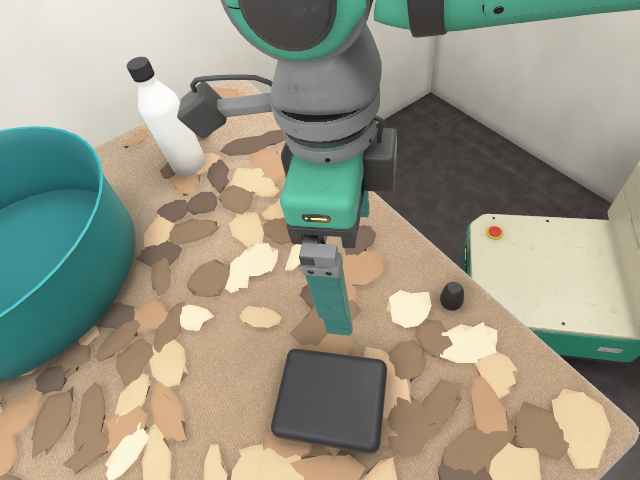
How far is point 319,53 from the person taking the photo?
0.213 meters

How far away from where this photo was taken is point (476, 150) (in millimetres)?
1714

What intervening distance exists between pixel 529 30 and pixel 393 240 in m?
1.177

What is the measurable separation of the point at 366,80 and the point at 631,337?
1.084m

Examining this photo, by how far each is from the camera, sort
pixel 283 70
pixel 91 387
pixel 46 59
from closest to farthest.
pixel 283 70 → pixel 91 387 → pixel 46 59

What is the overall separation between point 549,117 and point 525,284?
0.724 m

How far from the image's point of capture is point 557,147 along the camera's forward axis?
1548mm

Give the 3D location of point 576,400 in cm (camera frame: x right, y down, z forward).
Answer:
(27.6, 17.3, 46.3)

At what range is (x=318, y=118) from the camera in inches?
10.11

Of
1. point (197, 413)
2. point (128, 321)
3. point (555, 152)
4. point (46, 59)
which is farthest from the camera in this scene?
point (555, 152)

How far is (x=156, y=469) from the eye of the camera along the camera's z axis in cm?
47.8

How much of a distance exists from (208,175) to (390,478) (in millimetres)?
538

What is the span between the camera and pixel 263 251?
634mm

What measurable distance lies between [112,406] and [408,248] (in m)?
0.433

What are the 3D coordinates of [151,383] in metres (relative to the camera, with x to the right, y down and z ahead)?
(-0.212, 0.180, 0.541)

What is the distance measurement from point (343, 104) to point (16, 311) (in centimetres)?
45.2

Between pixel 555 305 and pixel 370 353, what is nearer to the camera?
pixel 370 353

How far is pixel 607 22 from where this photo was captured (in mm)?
1186

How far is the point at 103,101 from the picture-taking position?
1165mm

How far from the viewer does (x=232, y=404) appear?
51.2 centimetres

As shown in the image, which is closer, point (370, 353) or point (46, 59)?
point (370, 353)

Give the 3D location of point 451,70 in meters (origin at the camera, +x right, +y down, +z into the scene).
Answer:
(0.544, -0.701, 1.781)

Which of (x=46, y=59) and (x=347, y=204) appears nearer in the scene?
(x=347, y=204)
